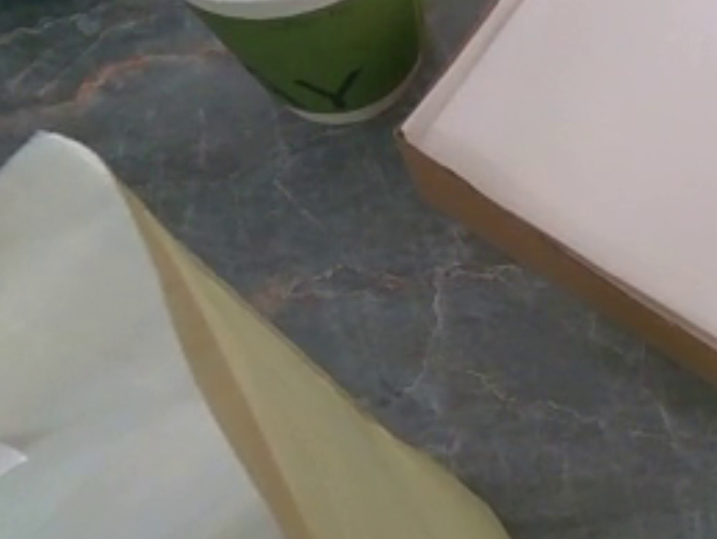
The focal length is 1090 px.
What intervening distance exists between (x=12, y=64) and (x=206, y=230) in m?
0.109

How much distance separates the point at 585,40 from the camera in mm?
341

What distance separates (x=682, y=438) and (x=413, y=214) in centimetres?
12.1

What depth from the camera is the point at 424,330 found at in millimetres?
372

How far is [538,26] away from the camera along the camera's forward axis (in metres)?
0.346

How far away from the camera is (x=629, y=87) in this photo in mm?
334

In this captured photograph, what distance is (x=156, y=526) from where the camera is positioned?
1.062 feet

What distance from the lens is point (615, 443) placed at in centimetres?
34.9

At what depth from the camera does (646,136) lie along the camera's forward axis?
32.8cm

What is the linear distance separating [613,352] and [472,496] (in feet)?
0.222

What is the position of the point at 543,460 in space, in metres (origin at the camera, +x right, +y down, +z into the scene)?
(0.061, 0.063, 0.352)

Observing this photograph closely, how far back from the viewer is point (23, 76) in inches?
17.06

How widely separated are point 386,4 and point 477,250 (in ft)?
0.311

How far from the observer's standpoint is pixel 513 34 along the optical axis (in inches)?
13.63

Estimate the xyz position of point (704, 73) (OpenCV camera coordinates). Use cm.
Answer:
(10.9, -6.2, 33.1)

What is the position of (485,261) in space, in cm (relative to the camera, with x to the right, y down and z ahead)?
(4.5, -0.3, 37.5)
